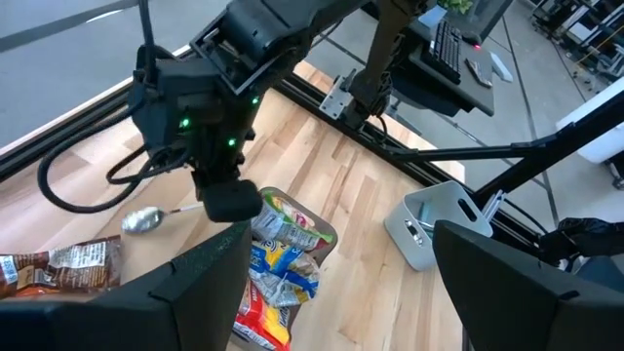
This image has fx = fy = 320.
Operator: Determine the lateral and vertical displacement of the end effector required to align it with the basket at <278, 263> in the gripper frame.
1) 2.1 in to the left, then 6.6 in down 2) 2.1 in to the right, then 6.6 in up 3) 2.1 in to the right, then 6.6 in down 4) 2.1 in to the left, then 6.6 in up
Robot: 1)
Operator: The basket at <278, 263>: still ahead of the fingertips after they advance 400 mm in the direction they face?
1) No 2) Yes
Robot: 1)
